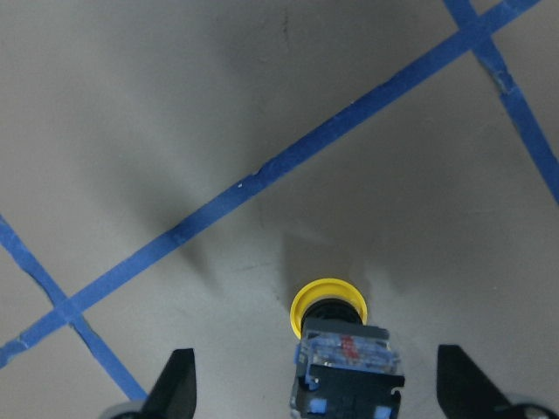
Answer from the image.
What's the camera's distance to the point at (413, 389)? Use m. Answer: 0.219 m
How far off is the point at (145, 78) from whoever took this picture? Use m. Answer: 0.188 m
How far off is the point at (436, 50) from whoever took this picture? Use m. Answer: 0.186 m
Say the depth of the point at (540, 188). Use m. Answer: 0.198 m
